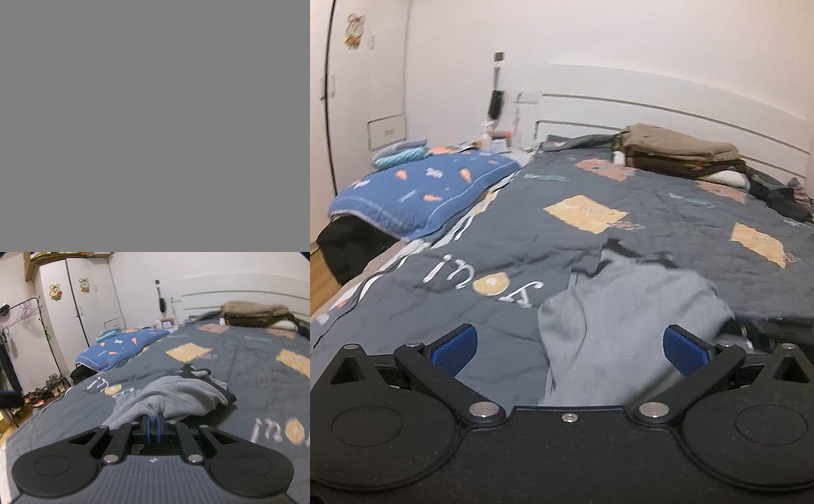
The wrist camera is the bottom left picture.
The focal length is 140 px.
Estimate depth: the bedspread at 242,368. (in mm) Approximately 444 millimeters.
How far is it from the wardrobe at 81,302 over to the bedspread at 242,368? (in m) Approximately 2.021 meters.
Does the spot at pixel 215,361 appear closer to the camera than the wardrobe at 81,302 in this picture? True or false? True.
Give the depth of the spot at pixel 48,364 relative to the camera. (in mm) Approximately 1745 millimeters.
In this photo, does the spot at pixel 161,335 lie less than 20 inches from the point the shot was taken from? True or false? False.
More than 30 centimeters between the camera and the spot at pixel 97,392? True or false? True.
